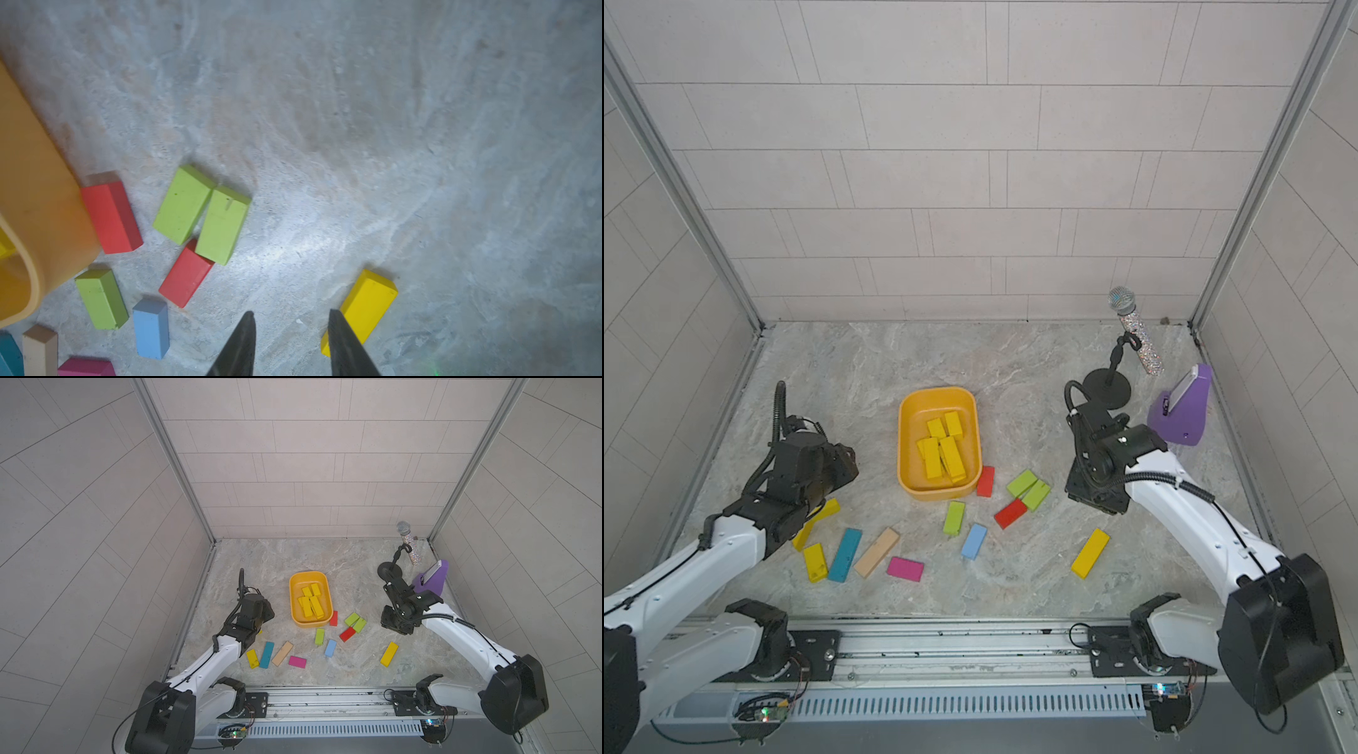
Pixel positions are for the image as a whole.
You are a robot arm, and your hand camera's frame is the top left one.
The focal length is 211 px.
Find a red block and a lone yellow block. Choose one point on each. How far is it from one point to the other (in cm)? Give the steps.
Red block: pixel (185, 273), depth ≈ 19.5 cm
Lone yellow block: pixel (361, 312), depth ≈ 18.6 cm
Difference across the image ≈ 16.2 cm
Depth difference = 19.5 - 18.6 = 0.9 cm
Straight-line distance = sqrt(difference across the image^2 + depth difference^2) = sqrt(16.2^2 + 0.9^2) = 16.2 cm
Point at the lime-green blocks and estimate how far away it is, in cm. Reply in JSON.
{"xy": [182, 205], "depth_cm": 17.6}
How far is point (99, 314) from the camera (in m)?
0.22
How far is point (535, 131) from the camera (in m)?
0.15
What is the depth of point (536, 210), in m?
0.16
